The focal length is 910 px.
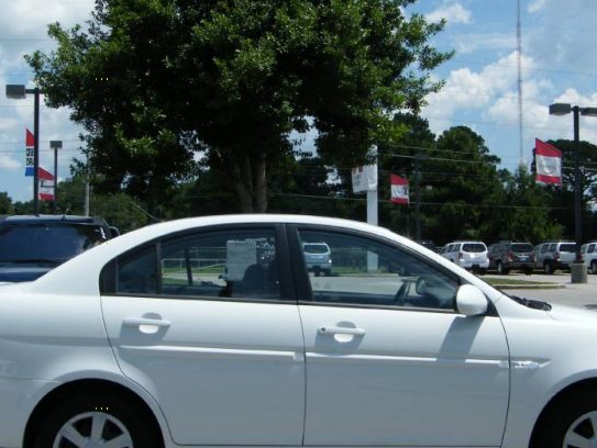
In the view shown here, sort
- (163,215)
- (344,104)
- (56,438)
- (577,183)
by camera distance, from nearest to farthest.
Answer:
(56,438) < (344,104) < (577,183) < (163,215)

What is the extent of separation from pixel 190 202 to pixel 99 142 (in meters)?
59.6

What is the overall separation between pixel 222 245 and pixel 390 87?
1267cm

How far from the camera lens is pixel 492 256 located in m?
52.1

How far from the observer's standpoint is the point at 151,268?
549 cm

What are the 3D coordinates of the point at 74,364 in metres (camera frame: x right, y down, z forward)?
(-1.28, 0.80, 5.23)

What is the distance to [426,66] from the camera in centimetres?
1874

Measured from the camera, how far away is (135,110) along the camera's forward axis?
52.6 ft

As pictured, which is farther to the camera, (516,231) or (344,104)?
(516,231)

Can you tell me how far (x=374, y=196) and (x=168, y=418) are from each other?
89.2ft

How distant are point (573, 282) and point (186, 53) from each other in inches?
963

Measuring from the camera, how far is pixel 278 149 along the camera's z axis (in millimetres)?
17077

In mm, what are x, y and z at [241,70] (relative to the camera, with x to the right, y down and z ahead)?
(-938, -2515, 14814)

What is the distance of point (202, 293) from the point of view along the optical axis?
5.46 m

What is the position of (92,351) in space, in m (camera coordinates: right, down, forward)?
(-1.17, 0.73, 5.24)

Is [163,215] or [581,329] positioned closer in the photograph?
[581,329]

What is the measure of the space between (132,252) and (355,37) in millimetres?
10906

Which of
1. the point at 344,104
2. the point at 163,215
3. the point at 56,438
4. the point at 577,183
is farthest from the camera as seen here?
the point at 163,215

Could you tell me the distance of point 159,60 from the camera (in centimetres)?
1618

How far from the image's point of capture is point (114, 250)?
18.1 feet

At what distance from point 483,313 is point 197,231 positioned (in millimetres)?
1789

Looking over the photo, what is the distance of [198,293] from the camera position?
215 inches

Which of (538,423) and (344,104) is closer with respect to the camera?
(538,423)
